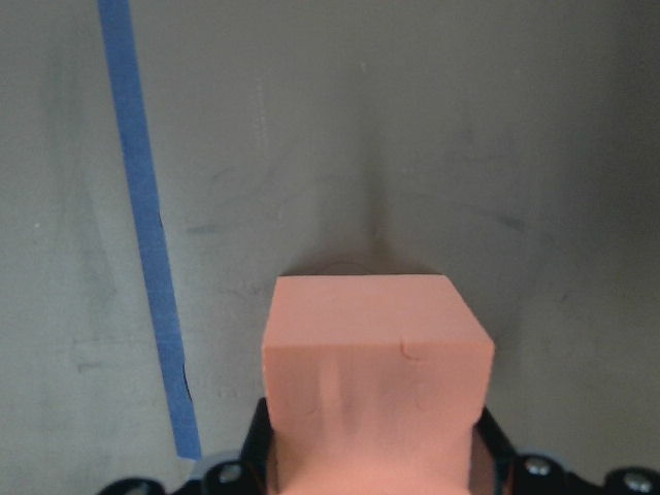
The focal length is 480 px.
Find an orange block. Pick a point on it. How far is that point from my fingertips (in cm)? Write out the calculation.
Where the fingertips would meet: pixel (367, 421), depth: about 16.0 cm
Orange block: pixel (376, 360), depth: about 12.5 cm
Ahead = object depth - fingertip depth = 12.5 - 16.0 = -3.5 cm
Right of the fingertips: about 0.0 cm
Down from the fingertips: about -2.9 cm
Total distance = sqrt(ahead^2 + right^2 + down^2) = sqrt((-3.5)^2 + 0.0^2 + (-2.9)^2) = 4.5 cm
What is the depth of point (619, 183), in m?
0.17
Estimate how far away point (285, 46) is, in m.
0.15
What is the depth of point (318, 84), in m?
0.16
